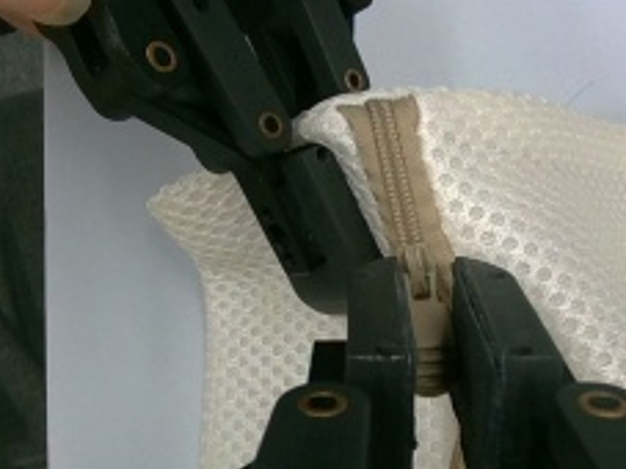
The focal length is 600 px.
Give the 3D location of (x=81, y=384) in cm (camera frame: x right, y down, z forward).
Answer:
(-6.2, 4.1, 16.6)

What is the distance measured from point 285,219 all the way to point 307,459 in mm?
76

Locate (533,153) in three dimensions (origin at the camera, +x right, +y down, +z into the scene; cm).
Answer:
(5.3, -1.9, 14.0)

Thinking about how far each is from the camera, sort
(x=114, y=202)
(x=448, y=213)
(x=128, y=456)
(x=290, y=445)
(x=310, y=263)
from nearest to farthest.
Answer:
1. (x=290, y=445)
2. (x=448, y=213)
3. (x=310, y=263)
4. (x=128, y=456)
5. (x=114, y=202)

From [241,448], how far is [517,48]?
15.6cm

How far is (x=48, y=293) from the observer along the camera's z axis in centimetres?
17.4

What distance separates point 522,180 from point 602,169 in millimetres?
57

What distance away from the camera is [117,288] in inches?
6.85

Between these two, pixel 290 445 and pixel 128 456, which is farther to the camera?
pixel 128 456

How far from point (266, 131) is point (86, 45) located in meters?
0.037

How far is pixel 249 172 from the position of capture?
13.6cm

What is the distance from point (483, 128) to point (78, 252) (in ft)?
0.392

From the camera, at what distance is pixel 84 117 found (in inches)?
7.70

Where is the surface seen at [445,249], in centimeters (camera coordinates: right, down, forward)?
(2.4, 0.3, 10.6)

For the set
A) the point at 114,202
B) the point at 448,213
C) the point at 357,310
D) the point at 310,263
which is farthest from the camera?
the point at 114,202

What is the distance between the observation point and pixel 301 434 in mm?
64

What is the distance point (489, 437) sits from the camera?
73 mm

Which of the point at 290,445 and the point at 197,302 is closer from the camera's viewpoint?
the point at 290,445

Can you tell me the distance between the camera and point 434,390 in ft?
0.302

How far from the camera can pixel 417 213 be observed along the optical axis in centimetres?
10.8

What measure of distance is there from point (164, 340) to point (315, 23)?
0.303ft

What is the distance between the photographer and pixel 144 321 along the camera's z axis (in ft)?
0.559

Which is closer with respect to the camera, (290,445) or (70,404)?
(290,445)
